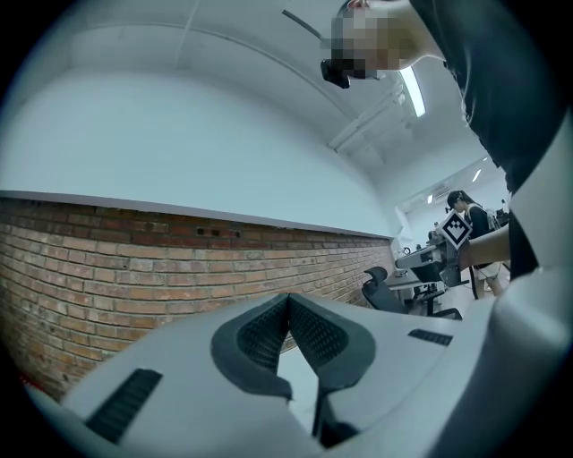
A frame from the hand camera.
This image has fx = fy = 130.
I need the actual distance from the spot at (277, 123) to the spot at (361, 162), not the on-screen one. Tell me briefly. That's roughly 80.6 inches.
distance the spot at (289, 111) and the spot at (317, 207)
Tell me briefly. My estimate is 58.5 inches.
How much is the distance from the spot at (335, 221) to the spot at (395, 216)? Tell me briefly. Just about 84.8 inches.
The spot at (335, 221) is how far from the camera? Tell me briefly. Looks like 42.2 inches.
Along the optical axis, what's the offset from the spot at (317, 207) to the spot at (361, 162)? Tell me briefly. The spot at (361, 162) is 54.8 inches farther back.
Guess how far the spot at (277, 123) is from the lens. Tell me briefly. 44.6 inches, roughly.
